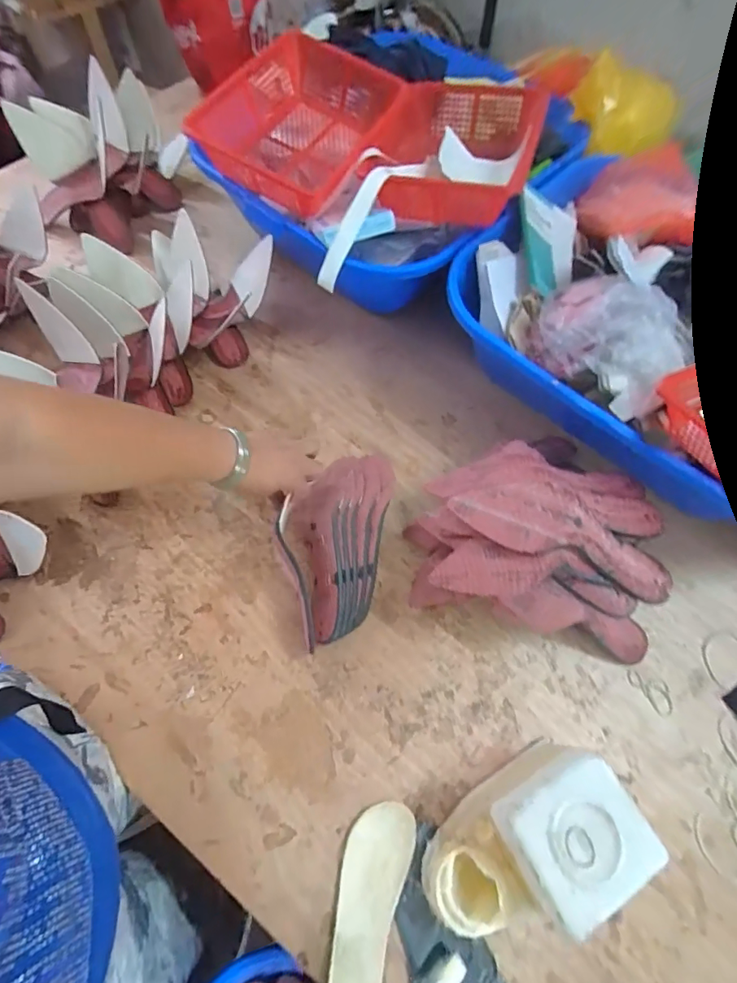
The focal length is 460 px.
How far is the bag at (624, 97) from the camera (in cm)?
77.4
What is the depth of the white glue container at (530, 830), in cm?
45.0
